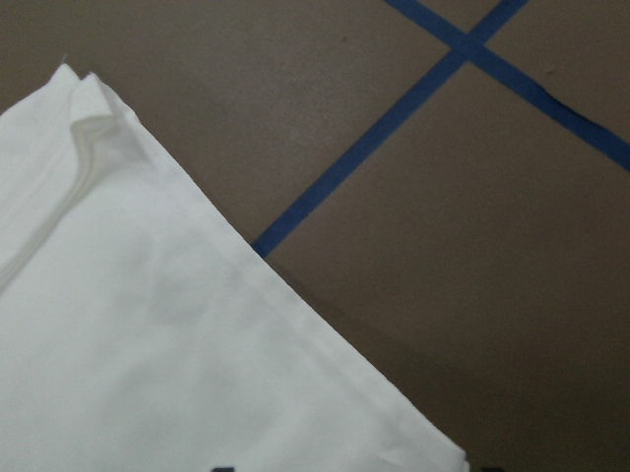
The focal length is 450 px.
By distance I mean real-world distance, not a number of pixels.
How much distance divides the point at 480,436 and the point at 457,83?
155 millimetres

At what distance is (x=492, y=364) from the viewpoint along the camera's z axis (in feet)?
0.59

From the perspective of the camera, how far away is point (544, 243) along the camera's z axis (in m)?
0.19

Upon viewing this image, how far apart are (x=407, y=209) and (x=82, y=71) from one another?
21.5cm

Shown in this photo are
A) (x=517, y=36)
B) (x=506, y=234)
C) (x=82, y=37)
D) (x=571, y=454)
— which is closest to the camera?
(x=571, y=454)

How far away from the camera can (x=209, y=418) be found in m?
0.20

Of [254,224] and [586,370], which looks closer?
[586,370]

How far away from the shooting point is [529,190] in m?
0.20

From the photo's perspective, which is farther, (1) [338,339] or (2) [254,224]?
(2) [254,224]

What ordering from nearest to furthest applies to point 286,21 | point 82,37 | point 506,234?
point 506,234, point 286,21, point 82,37

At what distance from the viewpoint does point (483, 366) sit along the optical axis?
181 millimetres

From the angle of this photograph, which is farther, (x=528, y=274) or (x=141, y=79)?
(x=141, y=79)

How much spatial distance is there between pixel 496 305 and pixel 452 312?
1.8cm

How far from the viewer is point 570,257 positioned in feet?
0.60

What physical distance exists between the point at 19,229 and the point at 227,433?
0.17 metres

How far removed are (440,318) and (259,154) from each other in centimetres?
11.8

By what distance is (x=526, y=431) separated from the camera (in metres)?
0.17

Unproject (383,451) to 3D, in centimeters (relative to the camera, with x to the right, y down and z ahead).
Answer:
(2.7, 8.6, 18.0)

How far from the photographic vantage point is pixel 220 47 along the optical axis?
0.26m

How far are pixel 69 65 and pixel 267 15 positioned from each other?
12.9 centimetres

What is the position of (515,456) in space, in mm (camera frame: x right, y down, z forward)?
(74, 83, 170)

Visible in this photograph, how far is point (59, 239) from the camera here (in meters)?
0.24

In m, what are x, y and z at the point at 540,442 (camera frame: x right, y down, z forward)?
(0.084, 0.078, 0.169)
